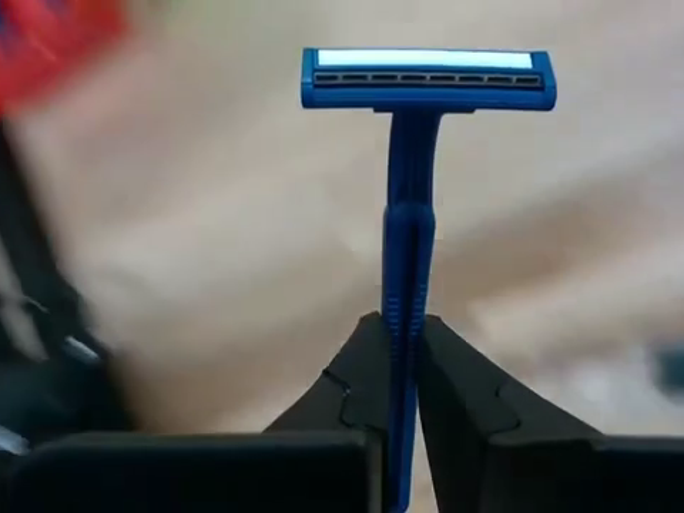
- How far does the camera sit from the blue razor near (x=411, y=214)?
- 86 mm.
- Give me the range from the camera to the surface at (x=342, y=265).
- 239 mm.
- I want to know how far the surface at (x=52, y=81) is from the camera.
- 269 mm.
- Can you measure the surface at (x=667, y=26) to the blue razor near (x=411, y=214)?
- 192 mm.
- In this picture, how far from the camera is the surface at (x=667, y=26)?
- 195 mm.
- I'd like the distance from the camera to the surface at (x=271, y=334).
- 252 mm.
